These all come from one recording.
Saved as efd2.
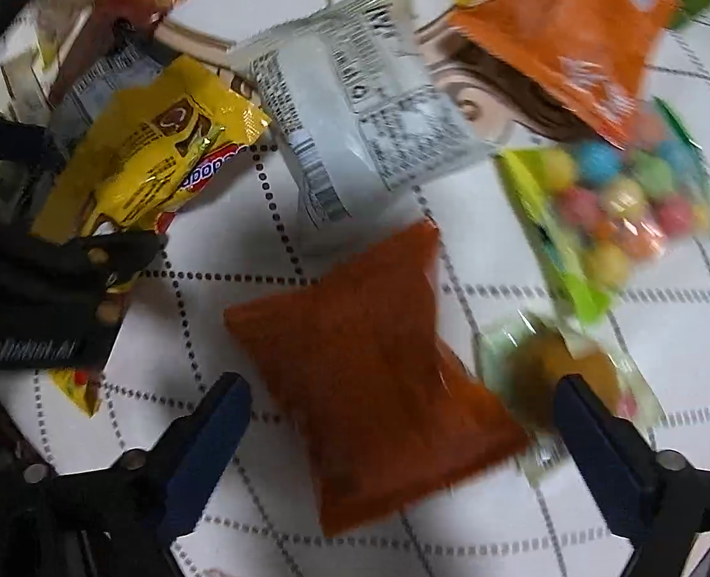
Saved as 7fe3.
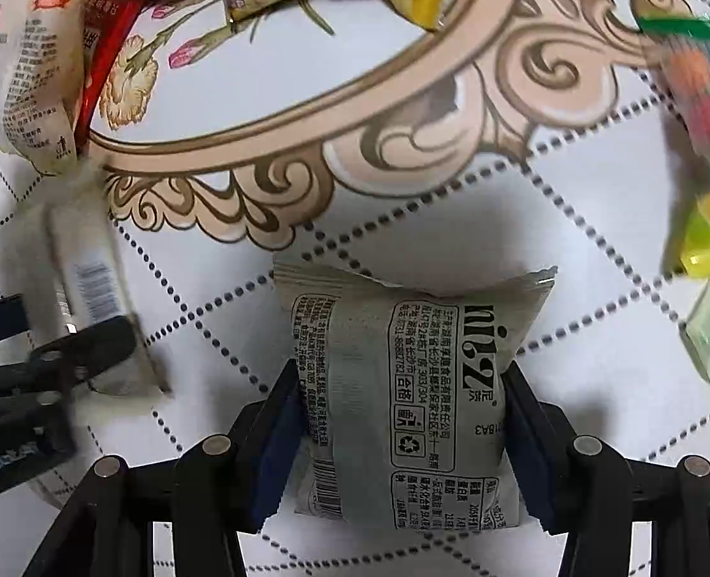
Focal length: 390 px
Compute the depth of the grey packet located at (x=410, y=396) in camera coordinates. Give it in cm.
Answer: approximately 9.3 centimeters
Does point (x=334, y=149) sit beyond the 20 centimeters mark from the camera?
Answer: no
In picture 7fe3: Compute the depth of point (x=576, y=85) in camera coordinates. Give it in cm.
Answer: approximately 9.6 centimeters
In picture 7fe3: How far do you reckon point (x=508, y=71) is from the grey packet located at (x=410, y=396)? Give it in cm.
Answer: approximately 9.9 centimeters
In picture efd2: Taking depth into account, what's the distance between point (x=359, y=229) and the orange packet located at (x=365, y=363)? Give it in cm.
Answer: approximately 4.5 centimeters
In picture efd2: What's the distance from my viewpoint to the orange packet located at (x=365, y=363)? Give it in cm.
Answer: approximately 13.1 centimeters
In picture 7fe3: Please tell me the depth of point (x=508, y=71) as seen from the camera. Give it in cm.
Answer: approximately 10.2 centimeters
